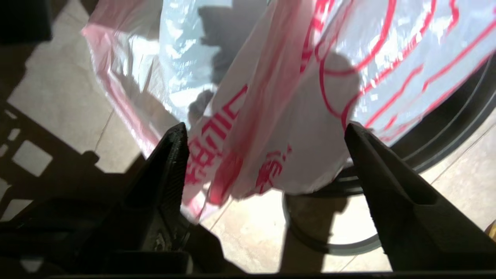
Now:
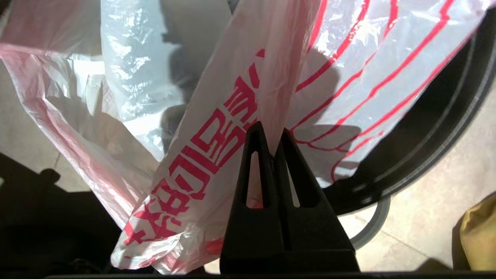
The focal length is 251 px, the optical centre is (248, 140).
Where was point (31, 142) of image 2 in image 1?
[77, 124]
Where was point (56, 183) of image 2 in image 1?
[96, 164]
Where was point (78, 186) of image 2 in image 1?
[113, 168]
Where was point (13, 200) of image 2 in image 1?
[59, 177]
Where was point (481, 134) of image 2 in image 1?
out of view
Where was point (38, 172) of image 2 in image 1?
[81, 153]
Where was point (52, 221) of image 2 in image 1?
[89, 199]
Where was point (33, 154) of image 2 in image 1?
[78, 136]
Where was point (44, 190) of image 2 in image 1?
[85, 169]
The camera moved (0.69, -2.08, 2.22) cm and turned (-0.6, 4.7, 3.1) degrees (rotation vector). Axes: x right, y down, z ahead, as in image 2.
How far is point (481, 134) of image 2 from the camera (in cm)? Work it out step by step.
In image 1: out of view, so can't triangulate
Depth by eye ~ 46.2 cm
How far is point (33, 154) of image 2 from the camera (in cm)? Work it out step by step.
In image 1: (78, 136)
Lens distortion: small
Corrected for the turn = (78, 136) rotated by (0.6, -4.7, -3.1) degrees = (46, 143)
Parallax in x = 46 - 33 = 13 px
Pixels from centre = 46 - 248 = -202 px
Depth = (focal length * move right - pixels from centre * move ahead) / parallax = (251 * 0.69 - (-202) * 2.22) / 13 = (173.19 - (-448.44)) / 13 = 621.63 / 13 = 47.8 cm
